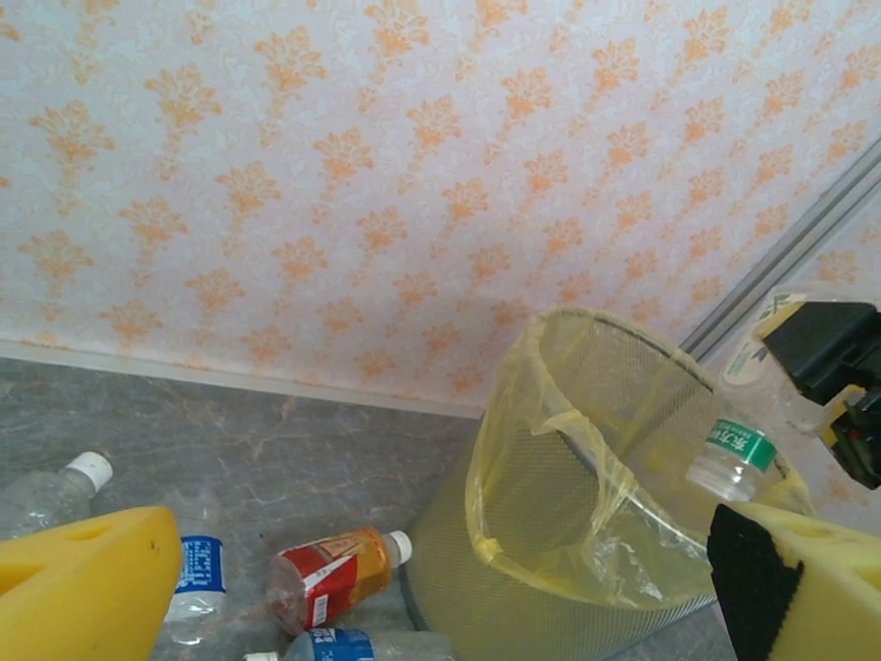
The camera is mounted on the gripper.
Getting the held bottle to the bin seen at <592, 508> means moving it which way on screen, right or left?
left

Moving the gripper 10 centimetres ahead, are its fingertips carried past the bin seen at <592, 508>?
Nope.

